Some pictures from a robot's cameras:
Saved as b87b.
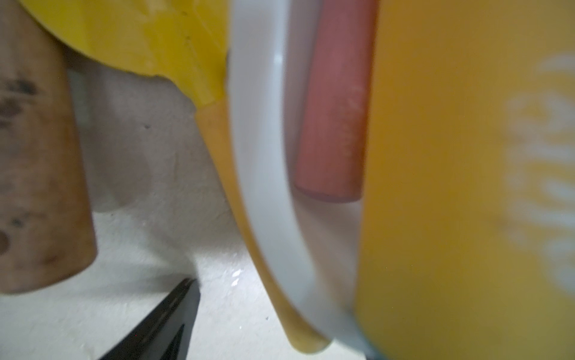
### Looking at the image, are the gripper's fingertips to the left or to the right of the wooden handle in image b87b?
right

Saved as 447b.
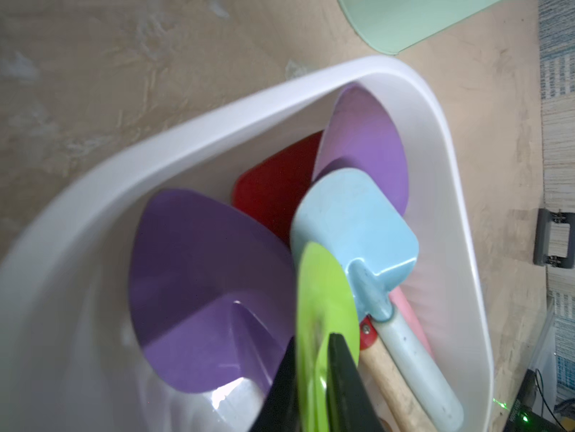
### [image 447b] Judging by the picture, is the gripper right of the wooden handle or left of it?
left

